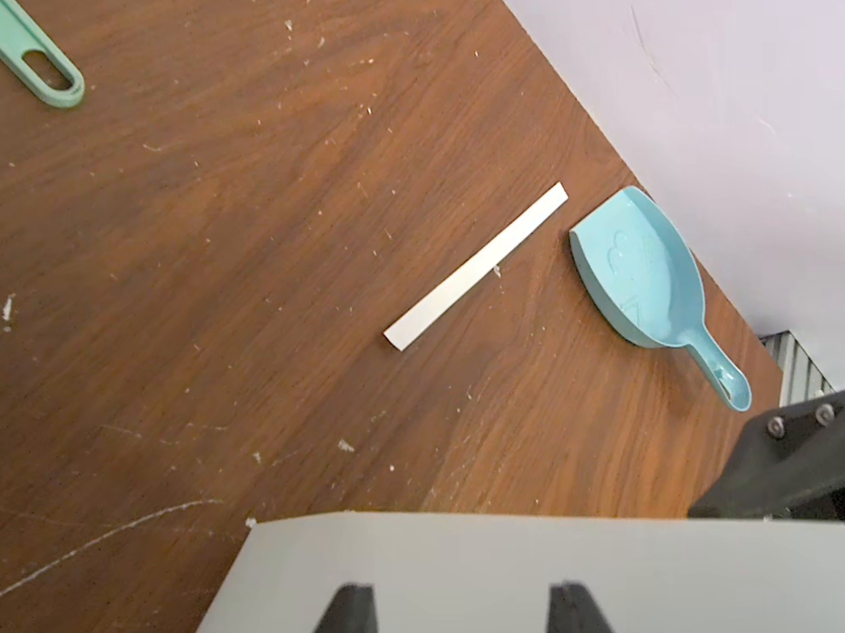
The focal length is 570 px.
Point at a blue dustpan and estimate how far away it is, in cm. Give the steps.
Location: (644, 273)
Edges: (597, 207), (724, 403)
Size in the image = √((724 - 597)² + (403 - 207)²) = 234 px
Real size ≈ 20.0 cm
Depth = focal length · real size / size in the image = 570 · 20.0 / 234 = 48.7 cm
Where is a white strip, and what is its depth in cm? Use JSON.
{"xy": [476, 268], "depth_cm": 40.2}
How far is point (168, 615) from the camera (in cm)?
23.8
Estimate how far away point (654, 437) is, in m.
0.462
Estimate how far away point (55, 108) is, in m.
0.273
